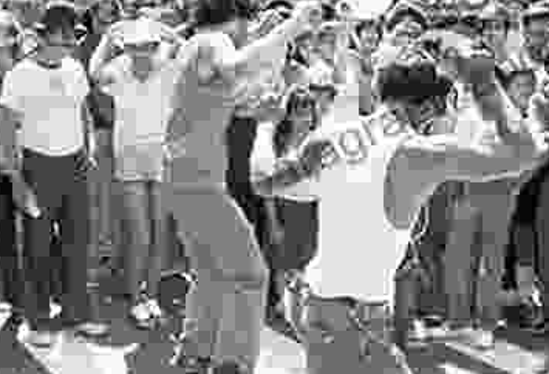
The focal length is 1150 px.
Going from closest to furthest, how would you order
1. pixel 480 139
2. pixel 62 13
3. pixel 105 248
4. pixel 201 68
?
pixel 480 139 → pixel 201 68 → pixel 62 13 → pixel 105 248

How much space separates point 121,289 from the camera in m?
7.53

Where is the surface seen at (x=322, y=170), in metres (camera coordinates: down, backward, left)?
(-0.05, -3.66, -0.15)

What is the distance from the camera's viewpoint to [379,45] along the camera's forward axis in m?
7.60

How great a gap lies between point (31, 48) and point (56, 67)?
580 millimetres

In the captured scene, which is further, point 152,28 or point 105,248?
point 105,248

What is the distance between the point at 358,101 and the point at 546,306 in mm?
1669

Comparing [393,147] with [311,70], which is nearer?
[393,147]

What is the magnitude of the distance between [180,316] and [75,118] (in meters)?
1.43

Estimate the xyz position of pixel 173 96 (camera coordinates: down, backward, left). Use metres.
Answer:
(-0.41, -5.20, 0.46)

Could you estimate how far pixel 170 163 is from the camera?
16.9ft

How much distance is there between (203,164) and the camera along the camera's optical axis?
509 cm

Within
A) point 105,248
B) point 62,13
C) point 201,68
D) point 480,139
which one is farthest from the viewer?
point 105,248

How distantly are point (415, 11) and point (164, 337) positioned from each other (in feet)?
9.83

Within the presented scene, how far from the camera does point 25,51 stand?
7.20m

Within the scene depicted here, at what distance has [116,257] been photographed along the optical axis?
24.4 feet

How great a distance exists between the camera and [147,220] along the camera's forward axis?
705 centimetres

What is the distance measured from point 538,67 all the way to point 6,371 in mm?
3593

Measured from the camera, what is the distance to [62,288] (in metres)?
6.79

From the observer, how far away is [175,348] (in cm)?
640

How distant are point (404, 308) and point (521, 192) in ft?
3.80

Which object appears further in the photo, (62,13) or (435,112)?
(62,13)

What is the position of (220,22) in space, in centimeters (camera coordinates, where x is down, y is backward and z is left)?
(-71, -496, 23)
